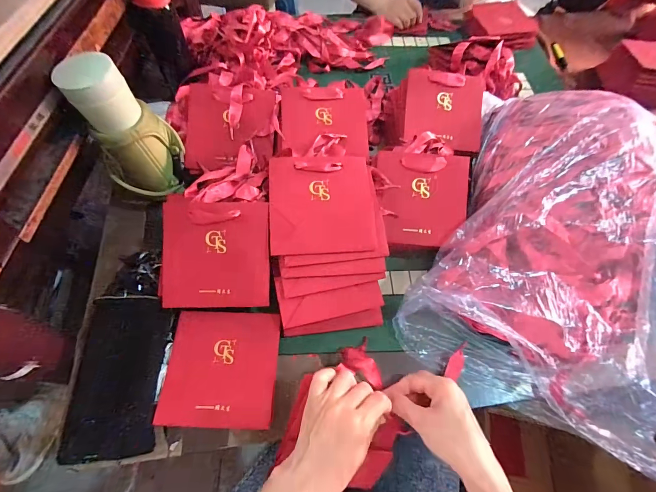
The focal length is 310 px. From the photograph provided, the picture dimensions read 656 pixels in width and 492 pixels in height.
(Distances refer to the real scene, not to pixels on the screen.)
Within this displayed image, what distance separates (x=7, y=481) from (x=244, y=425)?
0.750 metres

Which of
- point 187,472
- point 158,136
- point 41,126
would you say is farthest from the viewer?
point 187,472

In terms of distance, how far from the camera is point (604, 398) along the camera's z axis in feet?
1.322

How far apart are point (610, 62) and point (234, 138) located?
2.893 ft

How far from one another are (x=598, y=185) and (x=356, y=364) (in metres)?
0.397

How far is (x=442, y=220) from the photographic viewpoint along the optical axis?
18.60 inches

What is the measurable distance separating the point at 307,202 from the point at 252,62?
0.406 metres

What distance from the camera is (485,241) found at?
41.6cm

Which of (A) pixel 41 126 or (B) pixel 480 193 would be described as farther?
(B) pixel 480 193

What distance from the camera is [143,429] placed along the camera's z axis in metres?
0.382

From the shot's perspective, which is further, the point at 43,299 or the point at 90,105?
the point at 43,299

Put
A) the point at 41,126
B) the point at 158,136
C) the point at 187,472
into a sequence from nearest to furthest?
the point at 41,126 < the point at 158,136 < the point at 187,472

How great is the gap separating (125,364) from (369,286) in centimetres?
33.7

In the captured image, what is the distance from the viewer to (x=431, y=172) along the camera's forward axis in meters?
0.474

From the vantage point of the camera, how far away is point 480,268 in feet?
1.355

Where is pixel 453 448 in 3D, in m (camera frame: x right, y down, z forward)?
(0.124, 0.201, 0.311)

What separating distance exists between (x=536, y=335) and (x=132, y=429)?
532 millimetres

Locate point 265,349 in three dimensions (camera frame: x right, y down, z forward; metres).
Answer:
(-0.084, 0.138, 0.420)

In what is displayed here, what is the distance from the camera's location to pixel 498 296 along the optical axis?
0.409 m

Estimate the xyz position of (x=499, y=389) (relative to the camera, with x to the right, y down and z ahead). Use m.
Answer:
(0.233, 0.195, 0.426)

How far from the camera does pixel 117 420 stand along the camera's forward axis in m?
0.385

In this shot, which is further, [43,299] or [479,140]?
[43,299]

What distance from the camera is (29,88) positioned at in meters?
0.340
